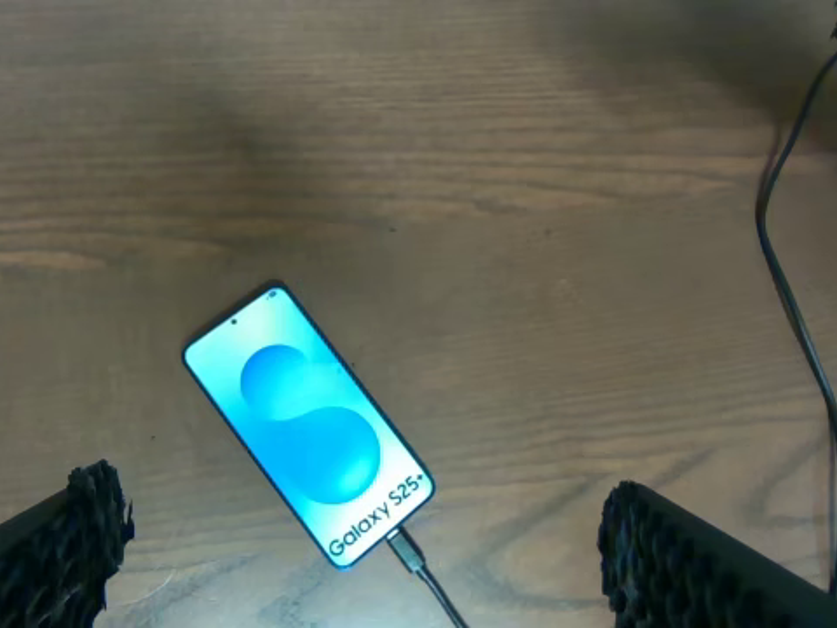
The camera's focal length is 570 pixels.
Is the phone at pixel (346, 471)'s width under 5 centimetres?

Nope.

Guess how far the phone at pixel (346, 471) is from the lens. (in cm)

Depth: 32.2 centimetres.

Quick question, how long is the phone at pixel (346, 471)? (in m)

I'd say 0.156 metres.

